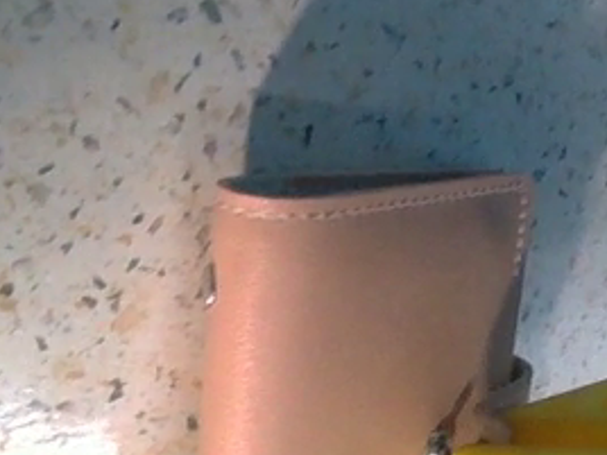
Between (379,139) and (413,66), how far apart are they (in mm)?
16

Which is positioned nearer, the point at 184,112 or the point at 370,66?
the point at 184,112

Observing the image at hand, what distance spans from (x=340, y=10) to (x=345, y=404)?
2.65 inches

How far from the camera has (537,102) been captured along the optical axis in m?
0.195

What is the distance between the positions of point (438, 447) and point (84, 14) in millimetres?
99

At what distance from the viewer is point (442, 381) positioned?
162mm

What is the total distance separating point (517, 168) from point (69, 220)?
4.19 inches

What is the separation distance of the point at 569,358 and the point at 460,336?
0.080 m

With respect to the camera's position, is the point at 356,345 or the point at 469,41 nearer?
the point at 356,345

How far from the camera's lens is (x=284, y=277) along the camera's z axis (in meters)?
0.132

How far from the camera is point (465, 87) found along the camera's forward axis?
0.587 ft

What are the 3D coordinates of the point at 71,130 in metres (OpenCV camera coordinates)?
(-0.033, -0.014, 0.127)

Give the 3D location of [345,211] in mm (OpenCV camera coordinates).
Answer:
(7, -2, 135)

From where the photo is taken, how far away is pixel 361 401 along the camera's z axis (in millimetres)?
148

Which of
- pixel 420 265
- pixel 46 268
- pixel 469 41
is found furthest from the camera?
pixel 469 41

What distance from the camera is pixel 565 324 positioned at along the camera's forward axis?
0.224 meters

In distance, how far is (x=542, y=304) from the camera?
215 millimetres

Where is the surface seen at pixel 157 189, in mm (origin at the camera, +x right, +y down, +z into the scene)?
(-22, -6, 138)

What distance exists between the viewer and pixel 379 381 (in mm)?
150

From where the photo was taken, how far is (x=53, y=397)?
13.5 centimetres

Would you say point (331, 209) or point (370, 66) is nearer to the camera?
point (331, 209)

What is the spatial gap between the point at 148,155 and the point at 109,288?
0.021 meters

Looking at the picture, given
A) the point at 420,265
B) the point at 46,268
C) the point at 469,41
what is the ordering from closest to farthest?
the point at 46,268 < the point at 420,265 < the point at 469,41
